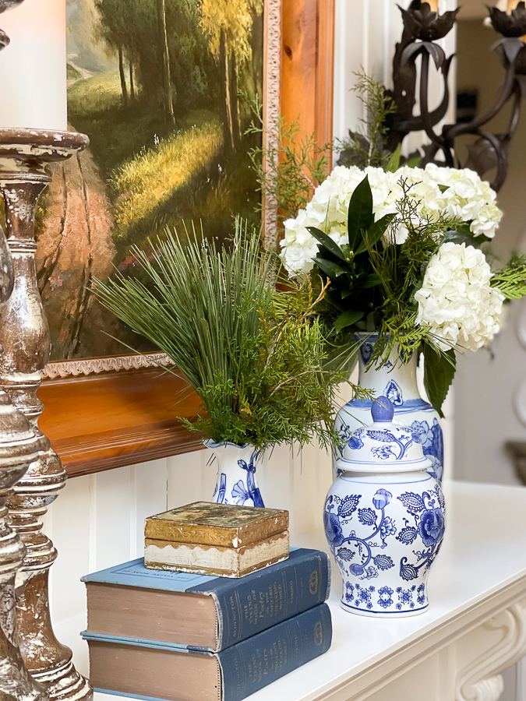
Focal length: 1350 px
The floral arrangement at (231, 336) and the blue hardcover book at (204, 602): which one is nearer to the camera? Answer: The blue hardcover book.
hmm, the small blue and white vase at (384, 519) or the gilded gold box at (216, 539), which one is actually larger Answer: The small blue and white vase.
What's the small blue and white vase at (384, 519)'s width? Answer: About 0.13m.
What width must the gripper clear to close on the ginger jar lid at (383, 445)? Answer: About 0.09m.
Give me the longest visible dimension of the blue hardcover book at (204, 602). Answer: About 0.22m.
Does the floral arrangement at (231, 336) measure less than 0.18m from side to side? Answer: No.
